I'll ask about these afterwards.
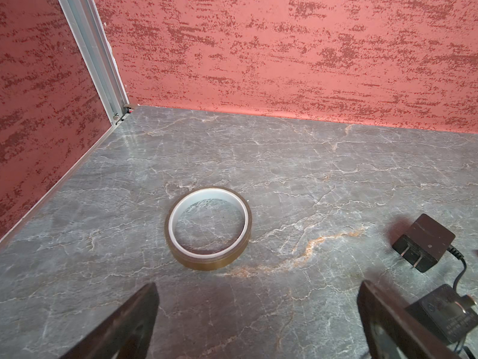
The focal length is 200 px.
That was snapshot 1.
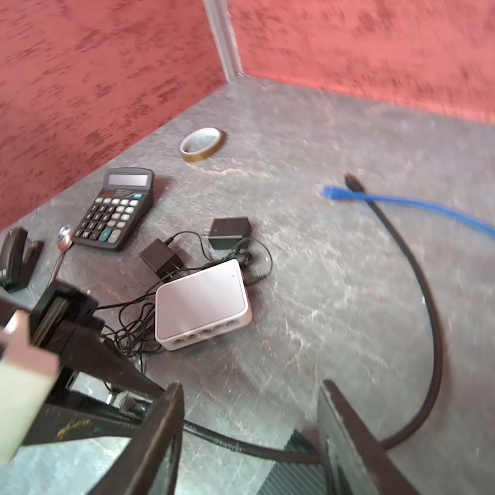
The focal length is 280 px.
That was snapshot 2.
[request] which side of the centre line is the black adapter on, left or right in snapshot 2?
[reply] left
